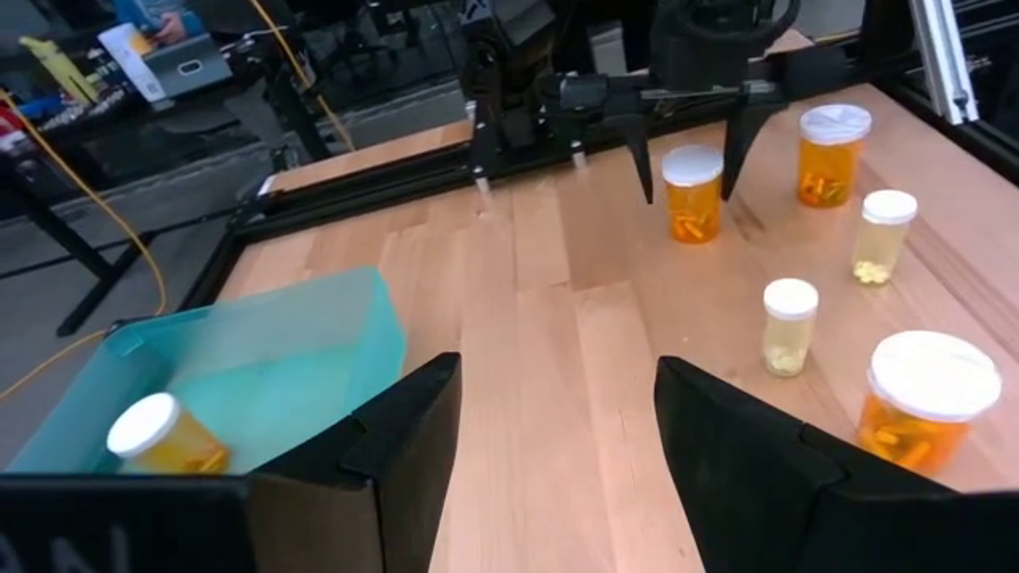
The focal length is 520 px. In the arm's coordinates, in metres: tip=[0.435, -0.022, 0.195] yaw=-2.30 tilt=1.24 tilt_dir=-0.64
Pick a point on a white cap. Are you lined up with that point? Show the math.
White cap: pixel (932, 374)
Where the gripper would land if lowered straight down: below the picture
Gap right in the picture ≈ 0.145 m
Gap up in the picture ≈ 0.077 m
Picture right, in the arm's axes = (cos(yaw), sin(yaw)) = (cos(-2.30), sin(-2.30)) = (-0.666, -0.746)
Picture up, in the arm's axes = (-sin(yaw), cos(yaw)) = (0.746, -0.666)
Move = gap right * picture right + gap up * picture up = 0.145 * (-0.666, -0.746) + 0.077 * (0.746, -0.666) = (-0.039, -0.159) m
Target = tip + move = (0.435, -0.022) + (-0.039, -0.159) = (0.396, -0.181) m
Length of the move = sqrt((-0.039)^2 + (-0.159)^2) = 0.164 m
Lined up (within 0.02 m)? 0.164 >= 0.02, so no
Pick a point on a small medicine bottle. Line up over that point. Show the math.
Small medicine bottle: pixel (833, 124)
Where the gripper would land if lowered straight down: below the picture
Gap right in the picture ≈ 0.200 m
Gap up in the picture ≈ 0.293 m
Picture right, in the arm's axes = (cos(yaw), sin(yaw)) = (cos(-2.30), sin(-2.30)) = (-0.666, -0.746)
Picture up, in the arm's axes = (-sin(yaw), cos(yaw)) = (0.746, -0.666)
Move = gap right * picture right + gap up * picture up = 0.200 * (-0.666, -0.746) + 0.293 * (0.746, -0.666) = (0.085, -0.344) m
Target = tip + move = (0.435, -0.022) + (0.085, -0.344) = (0.520, -0.366) m
Length of the move = sqrt(0.085^2 + (-0.344)^2) = 0.354 m
Already lined up (within 0.02 m)? 0.354 >= 0.02, so no
